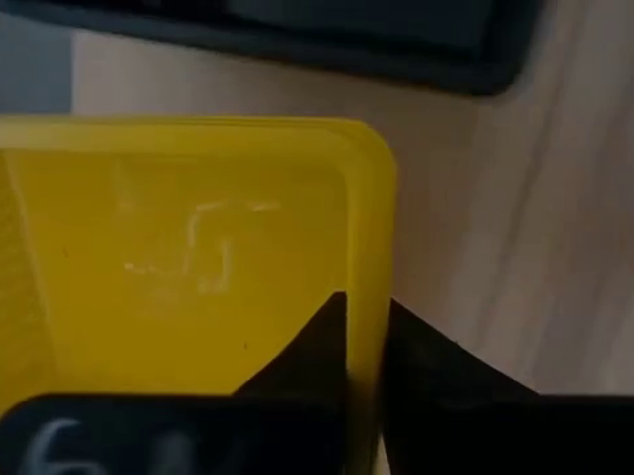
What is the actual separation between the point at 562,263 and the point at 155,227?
6.53 inches

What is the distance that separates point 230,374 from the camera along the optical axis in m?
0.179

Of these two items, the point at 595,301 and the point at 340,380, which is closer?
the point at 340,380

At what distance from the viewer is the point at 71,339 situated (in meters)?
0.182

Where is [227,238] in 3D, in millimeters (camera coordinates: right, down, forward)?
(-34, 0, 165)

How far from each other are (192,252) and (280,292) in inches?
1.49

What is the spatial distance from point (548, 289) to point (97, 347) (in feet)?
0.636

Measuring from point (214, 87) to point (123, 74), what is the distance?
0.205ft

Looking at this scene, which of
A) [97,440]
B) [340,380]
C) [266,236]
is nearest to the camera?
[97,440]

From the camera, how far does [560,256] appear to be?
6.89 inches

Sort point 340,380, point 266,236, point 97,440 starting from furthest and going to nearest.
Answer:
1. point 266,236
2. point 340,380
3. point 97,440

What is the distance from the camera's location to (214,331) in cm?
17.5

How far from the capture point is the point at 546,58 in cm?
17.3

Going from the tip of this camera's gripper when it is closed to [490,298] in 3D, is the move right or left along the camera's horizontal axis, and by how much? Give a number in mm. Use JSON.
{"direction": "right", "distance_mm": 65}

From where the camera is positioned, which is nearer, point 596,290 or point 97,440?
point 97,440

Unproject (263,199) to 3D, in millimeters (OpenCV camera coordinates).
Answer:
(-20, -14, 159)

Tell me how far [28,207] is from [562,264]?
21.7 cm

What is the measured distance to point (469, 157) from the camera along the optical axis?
18.8 centimetres

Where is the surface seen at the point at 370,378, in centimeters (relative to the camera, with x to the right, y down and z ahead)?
(1.0, 2.6, 7.8)

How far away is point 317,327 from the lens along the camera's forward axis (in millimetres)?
83

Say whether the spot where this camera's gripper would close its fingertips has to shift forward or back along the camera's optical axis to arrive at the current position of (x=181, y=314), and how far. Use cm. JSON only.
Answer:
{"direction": "forward", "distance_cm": 6.6}

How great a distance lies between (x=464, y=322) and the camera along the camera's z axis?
0.641 ft

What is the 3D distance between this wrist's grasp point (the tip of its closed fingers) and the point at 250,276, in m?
0.070

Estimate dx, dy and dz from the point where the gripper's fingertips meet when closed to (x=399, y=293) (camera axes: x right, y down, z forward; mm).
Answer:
(27, 6, 93)

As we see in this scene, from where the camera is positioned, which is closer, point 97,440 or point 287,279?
point 97,440

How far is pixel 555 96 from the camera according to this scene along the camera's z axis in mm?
173

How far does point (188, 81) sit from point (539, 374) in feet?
0.726
